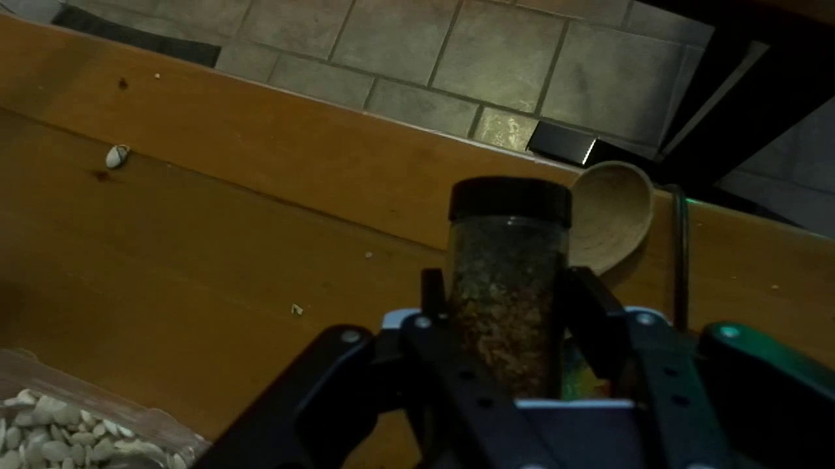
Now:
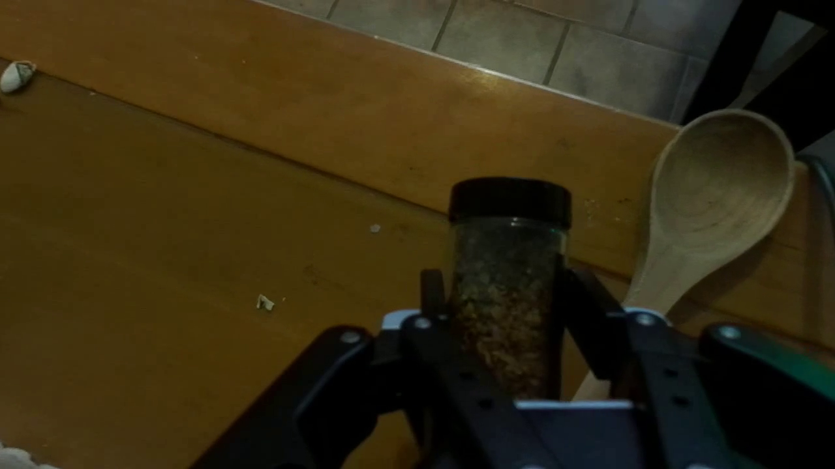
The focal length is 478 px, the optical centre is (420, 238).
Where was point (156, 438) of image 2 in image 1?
[231, 402]
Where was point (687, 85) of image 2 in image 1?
[686, 74]
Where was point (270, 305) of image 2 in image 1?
[300, 310]
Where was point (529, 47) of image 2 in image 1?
[531, 46]
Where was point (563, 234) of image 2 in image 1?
moved
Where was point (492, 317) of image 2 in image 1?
moved
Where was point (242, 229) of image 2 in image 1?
[278, 259]
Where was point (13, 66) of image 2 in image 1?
[114, 149]
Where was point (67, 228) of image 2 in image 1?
[160, 263]
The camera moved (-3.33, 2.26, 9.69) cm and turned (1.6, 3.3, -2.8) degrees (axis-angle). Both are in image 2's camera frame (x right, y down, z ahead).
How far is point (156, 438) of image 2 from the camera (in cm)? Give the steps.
In image 1: (231, 402)
Lens distortion: small
Without the rotation = (231, 402) rotated by (-1.6, -3.3, 2.8) degrees = (188, 411)
Parallax in x = 188 - 156 = 32 px
Pixels from centre = 188 - 420 = -232 px
Depth = (focal length × move right - pixels from centre × move ahead) / parallax = (478 × (-3.33) - (-232) × 9.69) / 32 = (-1591.74 - (-2248.08)) / 32 = 656.34 / 32 = 20.5 cm
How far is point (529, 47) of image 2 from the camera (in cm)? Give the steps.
In image 1: (531, 46)
Lens distortion: small
Without the rotation = (531, 46) rotated by (-1.6, -3.3, 2.8) degrees = (510, 68)
Parallax in y = 68 - 47 = 21 px
Pixels from centre = 68 - 238 = -170 px
Depth = (focal length × move down - pixels from centre × move ahead) / parallax = (478 × 2.26 - (-170) × 9.69) / 21 = (1080.28 - (-1647.3)) / 21 = 2727.58 / 21 = 129.9 cm
